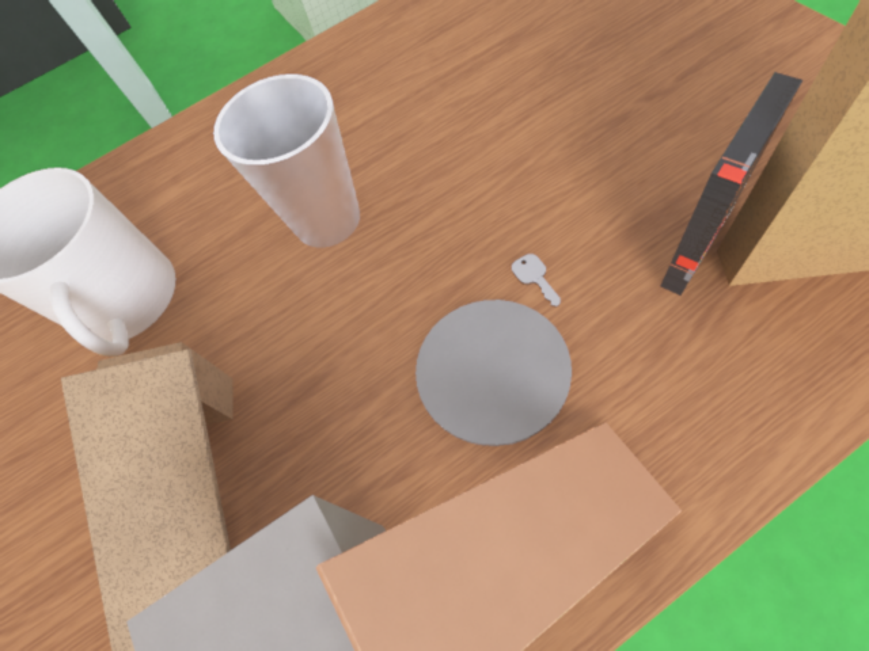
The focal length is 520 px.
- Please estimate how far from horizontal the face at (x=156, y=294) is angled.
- 88 degrees
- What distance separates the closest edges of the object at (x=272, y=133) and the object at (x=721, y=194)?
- 21.8 cm
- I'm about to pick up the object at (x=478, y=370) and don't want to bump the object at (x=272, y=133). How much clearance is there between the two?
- 10.9 cm
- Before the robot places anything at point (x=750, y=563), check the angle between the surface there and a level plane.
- 0 degrees
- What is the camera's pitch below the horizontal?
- 62 degrees
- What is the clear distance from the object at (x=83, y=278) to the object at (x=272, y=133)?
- 9.0 cm
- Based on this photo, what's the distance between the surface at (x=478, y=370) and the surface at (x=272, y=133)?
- 22.5 cm
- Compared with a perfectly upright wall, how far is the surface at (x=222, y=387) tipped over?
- 0 degrees
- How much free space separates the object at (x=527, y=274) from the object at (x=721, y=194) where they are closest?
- 6.7 cm
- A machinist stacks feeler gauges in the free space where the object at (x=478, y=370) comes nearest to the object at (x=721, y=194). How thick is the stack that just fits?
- 7.7 cm
